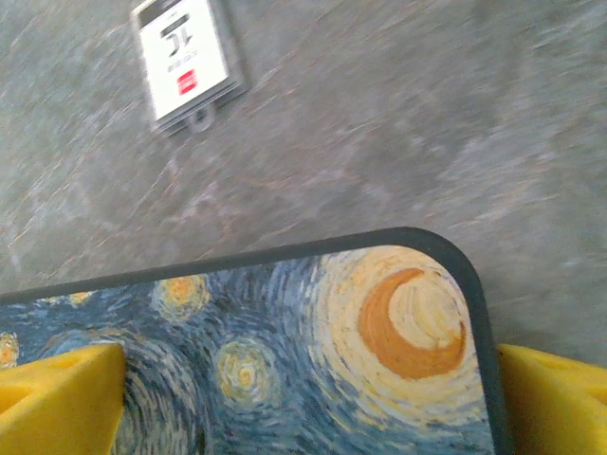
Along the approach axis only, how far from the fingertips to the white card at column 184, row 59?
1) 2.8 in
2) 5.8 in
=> 2)
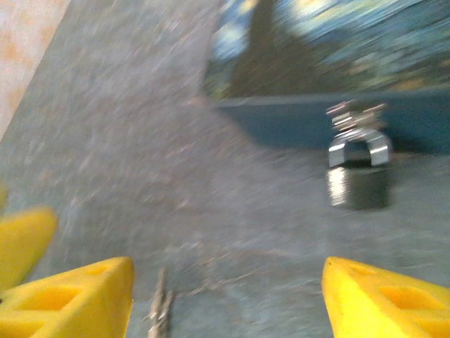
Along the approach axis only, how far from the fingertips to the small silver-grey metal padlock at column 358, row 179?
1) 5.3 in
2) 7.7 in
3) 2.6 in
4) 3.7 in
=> 3)
